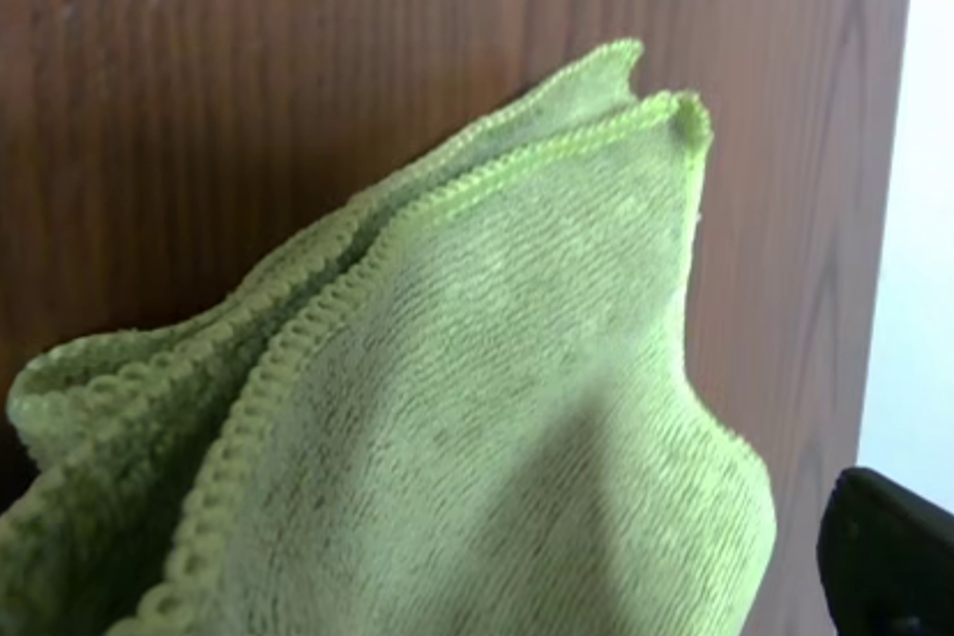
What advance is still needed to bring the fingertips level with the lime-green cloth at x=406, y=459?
Approx. 2.3 cm.
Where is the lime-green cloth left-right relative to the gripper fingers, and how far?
Left 1.0 cm.
